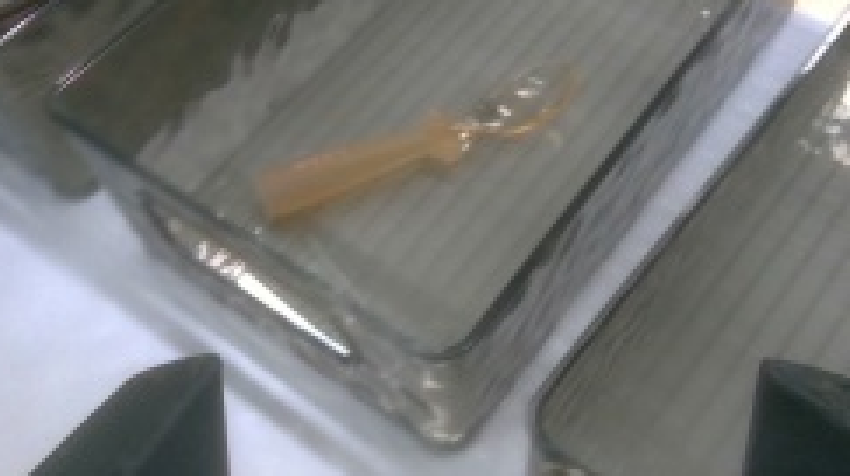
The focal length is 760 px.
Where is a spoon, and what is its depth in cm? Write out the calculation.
Position in the image: (526, 99)
Endpoints: (263, 204), (576, 83)
Size in the image = √((576 − 263)² + (204 − 83)²) = 336 px
Physical size ≈ 13.8 cm
Depth = focal length × physical size ÷ size in the image = 760 × 13.8 ÷ 336 = 31.2 cm
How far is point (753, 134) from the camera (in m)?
0.205
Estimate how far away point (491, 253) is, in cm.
28.0
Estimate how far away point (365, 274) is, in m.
0.279
